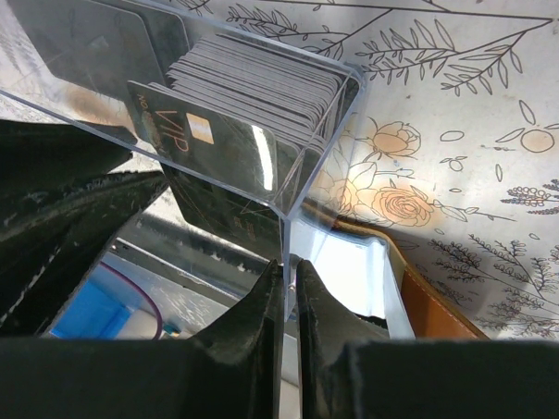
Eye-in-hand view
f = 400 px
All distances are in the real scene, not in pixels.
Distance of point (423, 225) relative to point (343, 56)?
87 mm
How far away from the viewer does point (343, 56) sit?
132 mm
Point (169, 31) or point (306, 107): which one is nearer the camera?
Point (306, 107)
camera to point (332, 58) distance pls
134 mm
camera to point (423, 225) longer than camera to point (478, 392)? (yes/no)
Yes
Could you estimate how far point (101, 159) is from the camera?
161 mm
